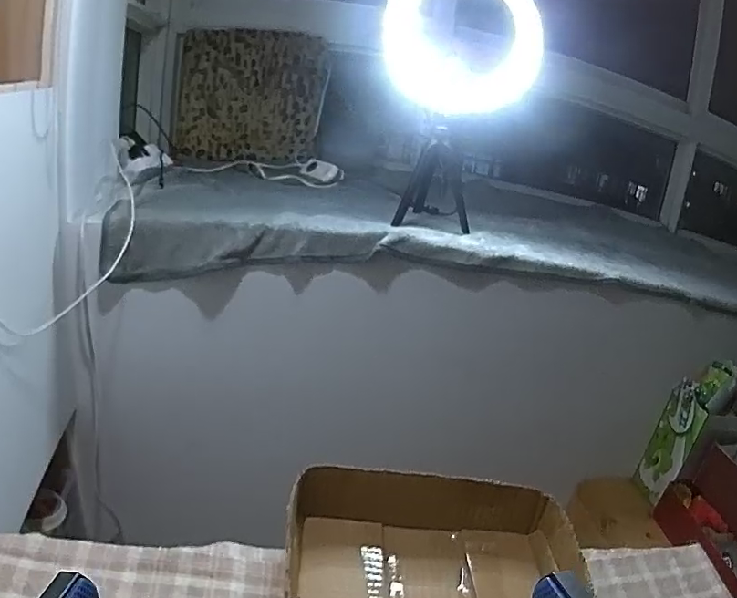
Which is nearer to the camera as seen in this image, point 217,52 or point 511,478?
point 511,478

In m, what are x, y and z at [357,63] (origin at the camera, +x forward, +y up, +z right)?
(1.393, 0.626, -0.018)

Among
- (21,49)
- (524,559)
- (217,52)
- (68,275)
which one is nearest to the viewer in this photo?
(524,559)

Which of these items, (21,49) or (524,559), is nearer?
(524,559)

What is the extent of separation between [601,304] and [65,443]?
0.95 meters

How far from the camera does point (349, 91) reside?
1.39m

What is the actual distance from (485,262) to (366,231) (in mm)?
190

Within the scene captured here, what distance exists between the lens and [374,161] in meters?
1.43

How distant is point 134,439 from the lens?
2.875 ft

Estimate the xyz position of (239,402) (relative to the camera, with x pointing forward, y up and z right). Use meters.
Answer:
(0.881, -0.165, -0.209)

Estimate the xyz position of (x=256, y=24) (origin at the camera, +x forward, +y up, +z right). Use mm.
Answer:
(1322, 729, -265)

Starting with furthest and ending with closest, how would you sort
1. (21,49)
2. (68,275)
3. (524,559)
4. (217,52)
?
(217,52) > (68,275) > (21,49) > (524,559)

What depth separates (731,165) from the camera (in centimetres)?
168.5

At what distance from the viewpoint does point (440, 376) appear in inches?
36.28

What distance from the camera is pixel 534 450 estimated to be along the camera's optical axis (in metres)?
1.01

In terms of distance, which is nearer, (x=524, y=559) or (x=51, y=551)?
(x=51, y=551)

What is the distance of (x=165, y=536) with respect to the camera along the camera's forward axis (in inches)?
37.95

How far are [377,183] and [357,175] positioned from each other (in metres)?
0.09

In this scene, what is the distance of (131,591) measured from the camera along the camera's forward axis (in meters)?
0.39

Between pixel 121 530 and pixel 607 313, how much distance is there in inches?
39.13

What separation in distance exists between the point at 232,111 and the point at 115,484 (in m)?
0.93

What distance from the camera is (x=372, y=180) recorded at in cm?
126.4

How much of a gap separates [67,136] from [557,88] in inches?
52.86
